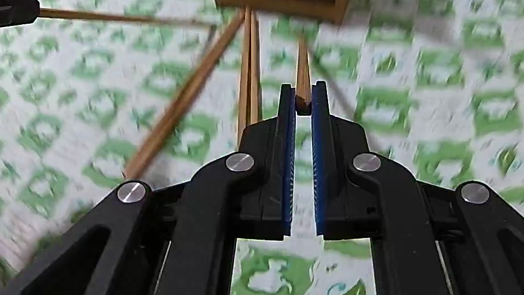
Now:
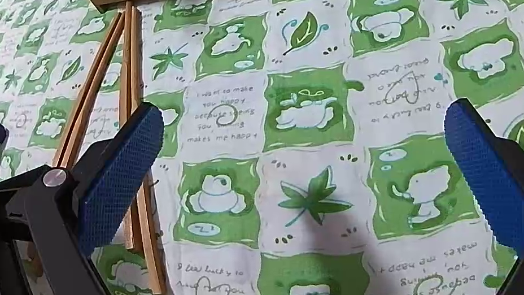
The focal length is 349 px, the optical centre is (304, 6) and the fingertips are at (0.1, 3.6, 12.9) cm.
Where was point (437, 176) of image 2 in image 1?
[455, 165]
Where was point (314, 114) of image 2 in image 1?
[386, 115]
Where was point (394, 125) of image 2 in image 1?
[434, 132]
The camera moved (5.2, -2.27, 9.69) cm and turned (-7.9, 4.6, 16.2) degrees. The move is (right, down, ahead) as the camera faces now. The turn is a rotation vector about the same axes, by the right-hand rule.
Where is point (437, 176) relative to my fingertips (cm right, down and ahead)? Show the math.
Same point in image 1: (455, 165)
Lens distortion: large, but it has little effect on this depth
With the camera's turn undone = (455, 165) rotated by (7.9, -4.6, -16.2) degrees = (446, 66)
Parallax in y = 66 - 176 = -110 px
Pixels from centre = 66 - 6 = 60 px
Depth = (focal length * move down - pixels from centre * move ahead) / parallax = (349 * (-2.27) - 60 * 9.69) / (-110) = (-792.23 - 581.4) / (-110) = -1373.63 / (-110) = 12.5 cm
Right of the camera: about 5.5 cm
Down from the camera: about 7.1 cm
From the fingertips = (right, down, depth) - fingertips = (5.5, 7.1, 12.5) - (0.1, 3.6, 12.9) = (5.4, 3.5, -0.4) cm
Between the fingers? no
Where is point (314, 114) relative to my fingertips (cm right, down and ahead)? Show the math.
Same point in image 1: (386, 115)
Lens distortion: small
With the camera's turn undone = (386, 115) rotated by (7.9, -4.6, -16.2) degrees = (375, 41)
Parallax in y = 41 - 114 = -73 px
Pixels from centre = 41 - 6 = 35 px
Depth = (focal length * move down - pixels from centre * move ahead) / parallax = (349 * (-2.27) - 35 * 9.69) / (-73) = (-792.23 - 339.15) / (-73) = -1131.38 / (-73) = 15.5 cm
Right of the camera: about 0.5 cm
Down from the camera: about 5.0 cm
From the fingertips = (right, down, depth) - fingertips = (0.5, 5.0, 15.5) - (0.1, 3.6, 12.9) = (0.4, 1.4, 2.6) cm
Between the fingers? no
